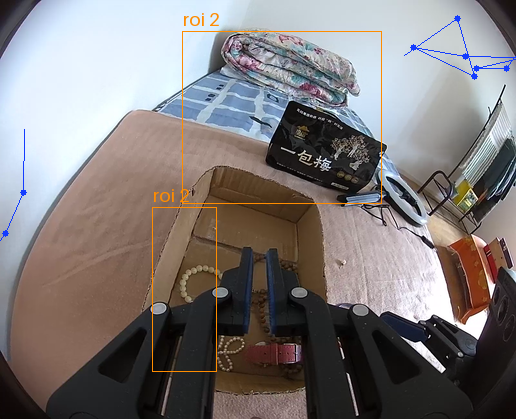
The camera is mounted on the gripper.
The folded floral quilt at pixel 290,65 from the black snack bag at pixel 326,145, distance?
0.714 m
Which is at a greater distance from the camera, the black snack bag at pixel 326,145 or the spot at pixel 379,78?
the spot at pixel 379,78
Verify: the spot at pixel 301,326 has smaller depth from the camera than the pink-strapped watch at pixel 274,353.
yes
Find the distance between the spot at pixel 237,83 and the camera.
0.810 m
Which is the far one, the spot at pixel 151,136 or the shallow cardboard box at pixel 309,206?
the spot at pixel 151,136
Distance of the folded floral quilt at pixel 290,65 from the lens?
0.803 m
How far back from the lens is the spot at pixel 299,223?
0.317 m
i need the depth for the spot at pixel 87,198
0.227 m
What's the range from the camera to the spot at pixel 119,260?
0.198 m
